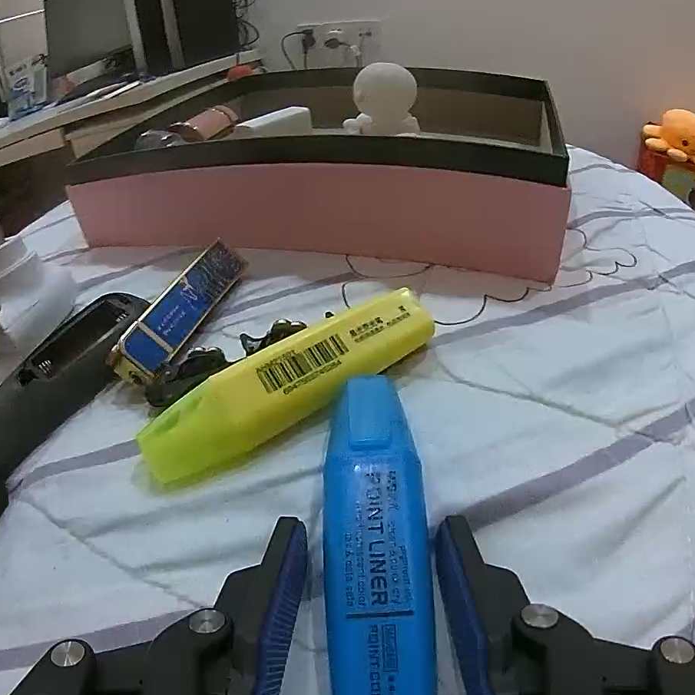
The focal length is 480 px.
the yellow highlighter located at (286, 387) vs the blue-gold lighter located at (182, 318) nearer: yellow highlighter
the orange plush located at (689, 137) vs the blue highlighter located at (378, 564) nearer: blue highlighter
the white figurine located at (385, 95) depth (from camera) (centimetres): 26.2
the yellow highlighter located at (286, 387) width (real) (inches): 1.0
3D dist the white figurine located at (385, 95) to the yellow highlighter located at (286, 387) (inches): 9.4
